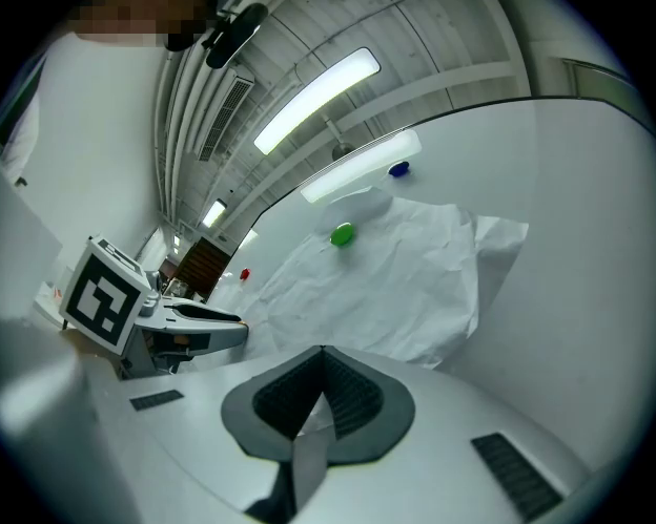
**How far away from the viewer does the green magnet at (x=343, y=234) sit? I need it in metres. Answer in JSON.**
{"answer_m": 0.165}

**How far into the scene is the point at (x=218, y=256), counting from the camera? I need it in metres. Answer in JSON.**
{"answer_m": 3.444}

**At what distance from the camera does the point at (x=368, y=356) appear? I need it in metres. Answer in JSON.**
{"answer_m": 0.087}

